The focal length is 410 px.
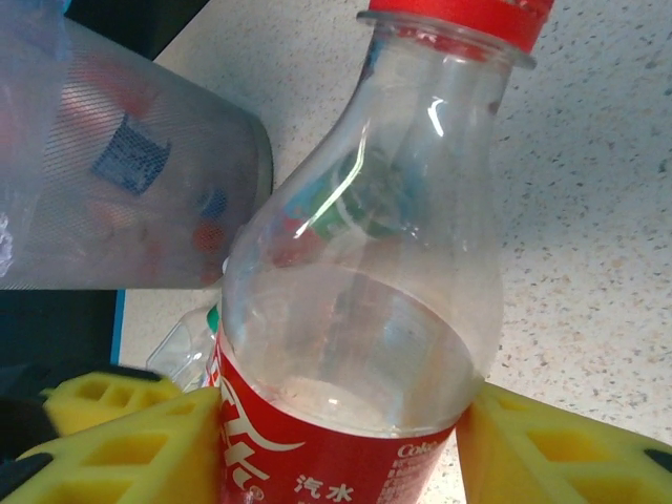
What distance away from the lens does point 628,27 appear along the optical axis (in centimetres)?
20.8

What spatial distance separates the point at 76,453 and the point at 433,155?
76mm

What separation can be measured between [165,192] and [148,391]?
21.9 centimetres

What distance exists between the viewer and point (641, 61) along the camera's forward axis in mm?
203

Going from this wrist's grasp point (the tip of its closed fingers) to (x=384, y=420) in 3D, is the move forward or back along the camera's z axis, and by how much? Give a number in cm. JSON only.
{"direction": "back", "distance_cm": 2.5}

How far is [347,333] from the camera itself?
7.1 centimetres

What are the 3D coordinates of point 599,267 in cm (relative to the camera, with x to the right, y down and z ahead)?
(13.1, 0.5, 20.4)

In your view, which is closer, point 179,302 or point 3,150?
point 3,150

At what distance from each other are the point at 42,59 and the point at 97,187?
0.086m

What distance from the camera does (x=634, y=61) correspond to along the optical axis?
20.4 centimetres

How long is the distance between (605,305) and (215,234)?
1.020 feet

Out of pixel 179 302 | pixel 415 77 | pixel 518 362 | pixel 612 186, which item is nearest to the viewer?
pixel 415 77

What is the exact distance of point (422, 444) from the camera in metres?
0.072

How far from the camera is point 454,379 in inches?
2.92

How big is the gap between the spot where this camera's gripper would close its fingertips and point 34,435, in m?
0.126

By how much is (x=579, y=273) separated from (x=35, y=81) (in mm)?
343

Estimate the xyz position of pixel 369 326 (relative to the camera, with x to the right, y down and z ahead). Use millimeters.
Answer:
(5, 12, 71)

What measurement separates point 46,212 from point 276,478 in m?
0.278

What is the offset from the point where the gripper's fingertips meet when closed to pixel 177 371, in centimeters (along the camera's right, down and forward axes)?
(-15.3, 7.5, 29.6)

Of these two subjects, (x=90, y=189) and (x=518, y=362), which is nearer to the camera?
(x=518, y=362)

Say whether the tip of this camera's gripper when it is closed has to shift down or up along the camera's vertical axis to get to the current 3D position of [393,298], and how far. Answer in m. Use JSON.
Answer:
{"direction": "up", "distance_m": 0.027}

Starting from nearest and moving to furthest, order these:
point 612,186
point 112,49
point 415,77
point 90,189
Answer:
1. point 415,77
2. point 612,186
3. point 90,189
4. point 112,49

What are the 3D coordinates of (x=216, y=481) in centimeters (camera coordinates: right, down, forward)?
(-2.4, 4.4, 8.0)

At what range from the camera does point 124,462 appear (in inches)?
2.79

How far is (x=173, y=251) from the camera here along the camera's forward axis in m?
0.366

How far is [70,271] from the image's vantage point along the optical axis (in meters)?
0.313

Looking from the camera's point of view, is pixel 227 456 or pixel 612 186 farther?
pixel 612 186
